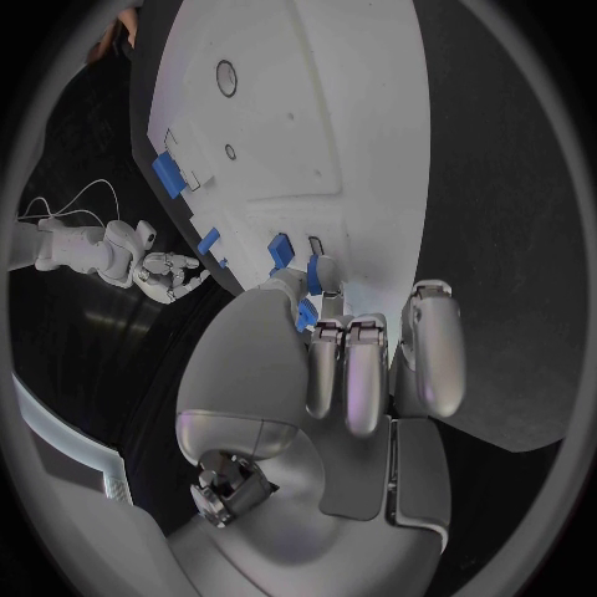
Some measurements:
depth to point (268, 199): 0.14 meters
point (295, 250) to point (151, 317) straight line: 1.29 meters
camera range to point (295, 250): 0.15 meters
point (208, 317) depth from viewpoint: 1.00 meters
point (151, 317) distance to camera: 0.89 meters
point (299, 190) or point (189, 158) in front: point (299, 190)
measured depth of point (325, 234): 0.12 meters
